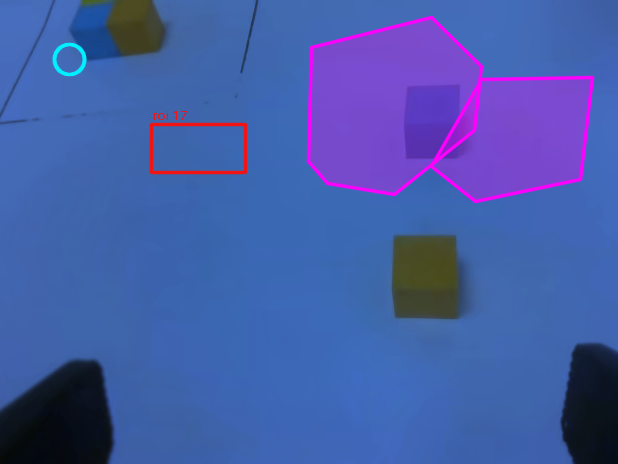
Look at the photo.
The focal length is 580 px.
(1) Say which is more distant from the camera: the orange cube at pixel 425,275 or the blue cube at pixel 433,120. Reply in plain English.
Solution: The blue cube is more distant.
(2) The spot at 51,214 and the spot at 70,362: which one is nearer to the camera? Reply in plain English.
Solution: The spot at 70,362, I think.
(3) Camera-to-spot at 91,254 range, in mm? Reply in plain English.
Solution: It's about 462 millimeters away.
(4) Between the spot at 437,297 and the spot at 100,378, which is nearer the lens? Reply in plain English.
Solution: The spot at 100,378.
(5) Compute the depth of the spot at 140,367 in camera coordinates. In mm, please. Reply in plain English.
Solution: It's about 395 millimeters away.
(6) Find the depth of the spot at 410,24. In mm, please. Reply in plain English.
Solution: Around 575 millimeters.
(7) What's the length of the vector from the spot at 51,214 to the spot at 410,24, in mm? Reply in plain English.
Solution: Estimated: 378 millimeters.
